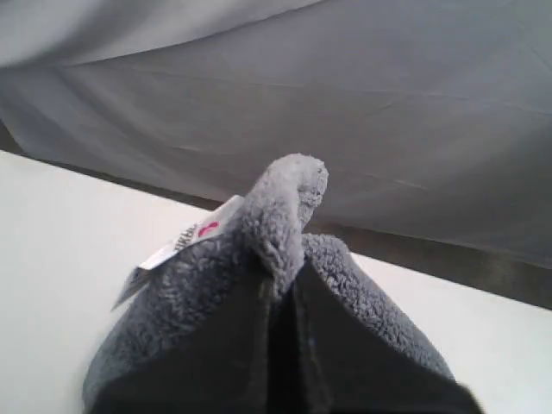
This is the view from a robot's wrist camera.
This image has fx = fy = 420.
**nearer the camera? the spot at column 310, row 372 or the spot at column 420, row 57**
spot at column 310, row 372

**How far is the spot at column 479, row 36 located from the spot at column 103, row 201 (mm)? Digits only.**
643

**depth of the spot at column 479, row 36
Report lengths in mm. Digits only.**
708

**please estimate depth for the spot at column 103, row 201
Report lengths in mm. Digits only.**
578

